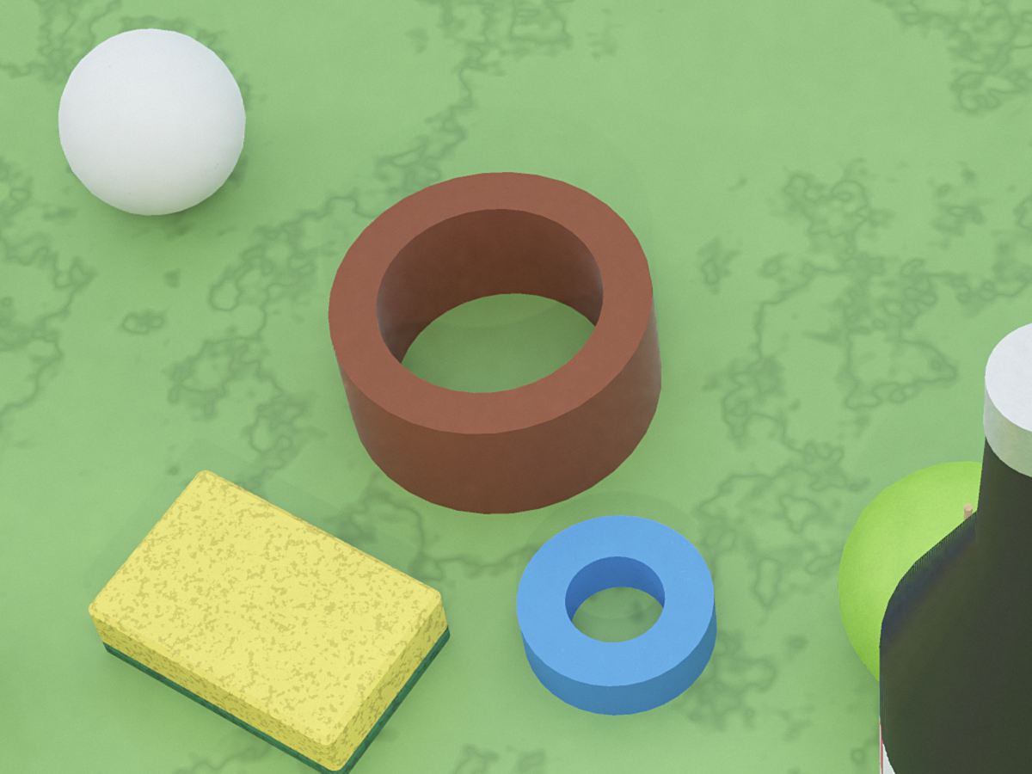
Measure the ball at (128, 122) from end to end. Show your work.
Real size ≈ 6.5 cm
Edge pixels: (58, 122), (244, 122)
Size in pixels = 244 − 58 = 186 px
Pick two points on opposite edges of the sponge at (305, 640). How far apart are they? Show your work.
Real size ≈ 10.1 cm
Edge pixels: (138, 545), (405, 697)
Size in pixels = √((405 − 138)² + (697 − 545)²) = 307 px
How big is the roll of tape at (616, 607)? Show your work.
Real size ≈ 6.6 cm
Edge pixels: (597, 517), (638, 712)
Size in pixels = √((638 − 597)² + (712 − 517)²) = 199 px
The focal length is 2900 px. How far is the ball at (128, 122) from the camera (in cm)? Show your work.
Distance = focal length × real size / size in pixels = 2900 × 6.5 / 186 = 101.3 cm
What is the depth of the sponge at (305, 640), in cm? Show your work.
Distance = focal length × real size / size in pixels = 2900 × 10.1 / 307 = 95.4 cm
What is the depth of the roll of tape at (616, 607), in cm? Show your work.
Distance = focal length × real size / size in pixels = 2900 × 6.6 / 199 = 96.2 cm
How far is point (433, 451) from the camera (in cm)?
94.5
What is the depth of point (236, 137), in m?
1.031
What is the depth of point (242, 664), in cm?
91.5
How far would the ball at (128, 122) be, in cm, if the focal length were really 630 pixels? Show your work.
Distance = focal length × real size / size in pixels = 630 × 6.5 / 186 = 22.0 cm
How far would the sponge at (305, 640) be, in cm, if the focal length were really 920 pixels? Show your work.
Distance = focal length × real size / size in pixels = 920 × 10.1 / 307 = 30.3 cm
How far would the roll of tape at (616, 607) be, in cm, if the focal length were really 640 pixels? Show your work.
Distance = focal length × real size / size in pixels = 640 × 6.6 / 199 = 21.2 cm
